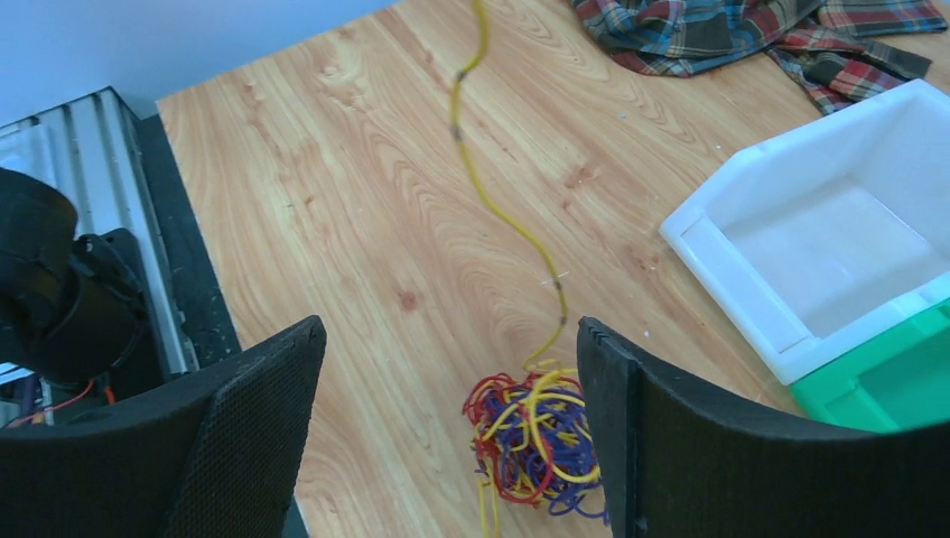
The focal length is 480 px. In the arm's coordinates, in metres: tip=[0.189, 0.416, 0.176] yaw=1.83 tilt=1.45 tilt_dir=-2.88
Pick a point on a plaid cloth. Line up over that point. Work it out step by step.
Plaid cloth: at (671, 38)
Spot straight below the gripper: (479, 446)
Gap right in the image ≈ 0.178 m
Gap up in the image ≈ 0.345 m
Image right, in the arm's axes = (cos(yaw), sin(yaw)) = (cos(1.83), sin(1.83)) = (-0.256, 0.967)
Image up, in the arm's axes = (-sin(yaw), cos(yaw)) = (-0.967, -0.256)
Move = gap right * image right + gap up * image up = 0.178 * (-0.256, 0.967) + 0.345 * (-0.967, -0.256) = (-0.379, 0.084) m
Target = tip + move = (0.189, 0.416) + (-0.379, 0.084) = (-0.190, 0.500) m
Length of the move = sqrt((-0.379)^2 + 0.084^2) = 0.388 m
Lined up already (within 0.02 m)? 0.388 >= 0.02, so no
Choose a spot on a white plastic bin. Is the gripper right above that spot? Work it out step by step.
White plastic bin: at (806, 234)
Spot straight below the gripper: (479, 446)
Gap right in the image ≈ 0.234 m
Gap up in the image ≈ 0.142 m
Image right, in the arm's axes = (cos(yaw), sin(yaw)) = (cos(1.83), sin(1.83)) = (-0.256, 0.967)
Image up, in the arm's axes = (-sin(yaw), cos(yaw)) = (-0.967, -0.256)
Move = gap right * image right + gap up * image up = 0.234 * (-0.256, 0.967) + 0.142 * (-0.967, -0.256) = (-0.197, 0.190) m
Target = tip + move = (0.189, 0.416) + (-0.197, 0.190) = (-0.008, 0.606) m
Length of the move = sqrt((-0.197)^2 + 0.190^2) = 0.274 m
Lined up (within 0.02 m)? 0.274 >= 0.02, so no
